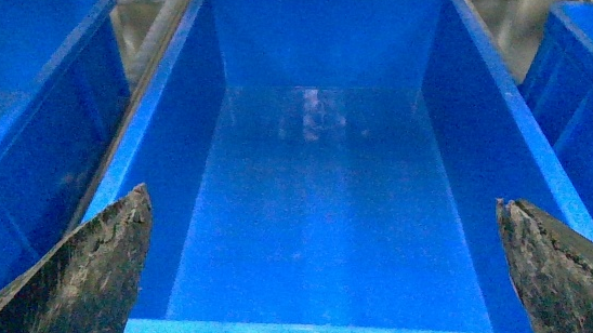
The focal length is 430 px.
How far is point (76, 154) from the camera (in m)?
0.511
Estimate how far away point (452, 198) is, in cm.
52.9
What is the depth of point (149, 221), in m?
0.101
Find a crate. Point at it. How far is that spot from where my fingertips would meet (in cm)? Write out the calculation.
Where the fingertips would meet: at (322, 209), depth ≈ 10.0 cm
Crate: at (326, 141), depth ≈ 62.6 cm
Ahead = object depth − fingertip depth = 62.6 − 10.0 = 52.6 cm
Right of the fingertips ≈ 4.7 cm
Down from the fingertips ≈ 1.8 cm
Straight-line distance = √(ahead² + right² + down²) = √(52.6² + 4.7² + 1.8²) = 52.8 cm
